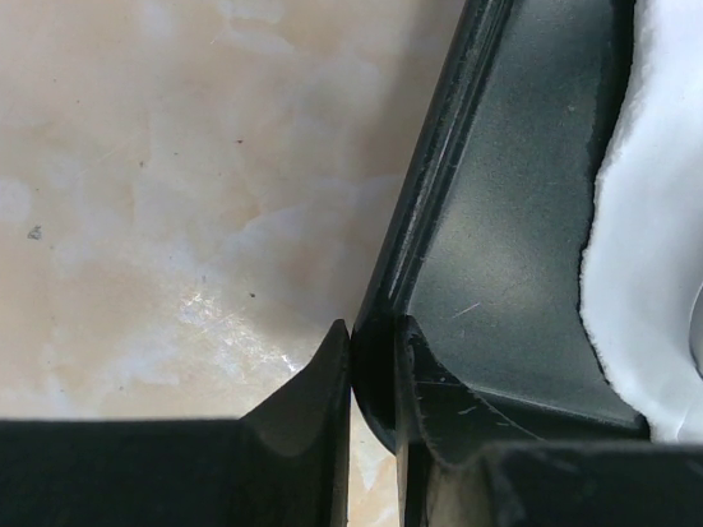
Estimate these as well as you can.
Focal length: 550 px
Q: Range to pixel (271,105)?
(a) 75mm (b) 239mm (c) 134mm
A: c
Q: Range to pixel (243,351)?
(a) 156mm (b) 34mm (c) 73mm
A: a
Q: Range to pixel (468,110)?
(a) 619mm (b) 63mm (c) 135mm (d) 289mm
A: c
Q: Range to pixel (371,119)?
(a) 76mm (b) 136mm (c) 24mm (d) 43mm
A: b
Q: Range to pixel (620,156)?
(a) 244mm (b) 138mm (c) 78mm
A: b
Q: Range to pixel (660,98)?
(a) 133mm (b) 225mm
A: a
